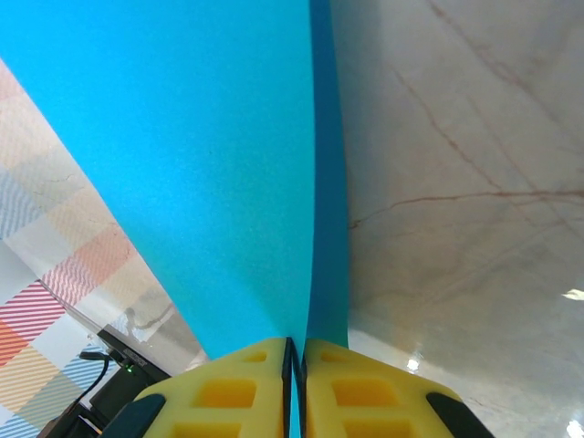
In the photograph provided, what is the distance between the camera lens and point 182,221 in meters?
0.103

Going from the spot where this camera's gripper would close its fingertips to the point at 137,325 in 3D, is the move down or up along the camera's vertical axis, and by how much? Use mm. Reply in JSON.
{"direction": "down", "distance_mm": 52}

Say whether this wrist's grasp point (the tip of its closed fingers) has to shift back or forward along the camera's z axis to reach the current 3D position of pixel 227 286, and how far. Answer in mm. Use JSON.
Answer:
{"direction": "forward", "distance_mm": 18}

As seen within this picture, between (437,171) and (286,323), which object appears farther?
(286,323)

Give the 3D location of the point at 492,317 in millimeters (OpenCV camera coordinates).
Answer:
(37, 18, 64)

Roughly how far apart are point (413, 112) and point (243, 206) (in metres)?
0.043

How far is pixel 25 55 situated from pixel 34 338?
26.89 inches

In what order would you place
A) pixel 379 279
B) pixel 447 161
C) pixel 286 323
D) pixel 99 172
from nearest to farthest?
pixel 447 161 < pixel 379 279 < pixel 286 323 < pixel 99 172

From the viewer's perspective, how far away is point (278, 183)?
0.069m

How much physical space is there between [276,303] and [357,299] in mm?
22

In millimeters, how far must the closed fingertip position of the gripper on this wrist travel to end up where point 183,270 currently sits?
53

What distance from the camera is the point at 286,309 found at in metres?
0.093

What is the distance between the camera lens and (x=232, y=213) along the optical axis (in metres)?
0.085

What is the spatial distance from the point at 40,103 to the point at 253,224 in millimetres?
85

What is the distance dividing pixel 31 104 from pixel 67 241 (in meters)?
0.144

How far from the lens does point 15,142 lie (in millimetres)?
167

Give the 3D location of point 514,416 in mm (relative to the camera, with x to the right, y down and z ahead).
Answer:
(51, 44, 80)

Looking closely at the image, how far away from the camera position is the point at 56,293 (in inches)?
21.91

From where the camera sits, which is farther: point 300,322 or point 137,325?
point 137,325

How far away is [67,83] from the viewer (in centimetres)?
9.3

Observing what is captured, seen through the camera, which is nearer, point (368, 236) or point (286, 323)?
point (368, 236)

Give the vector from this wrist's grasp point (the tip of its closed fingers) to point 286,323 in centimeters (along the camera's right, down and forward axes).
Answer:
(-0.2, -0.7, 0.4)

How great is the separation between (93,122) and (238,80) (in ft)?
0.199

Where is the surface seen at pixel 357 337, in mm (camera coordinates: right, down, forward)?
(19, 32, 97)

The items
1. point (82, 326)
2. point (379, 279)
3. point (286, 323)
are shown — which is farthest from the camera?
point (82, 326)

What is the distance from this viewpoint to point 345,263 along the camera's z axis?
7.5 centimetres

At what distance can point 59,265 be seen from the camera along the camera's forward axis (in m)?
0.336
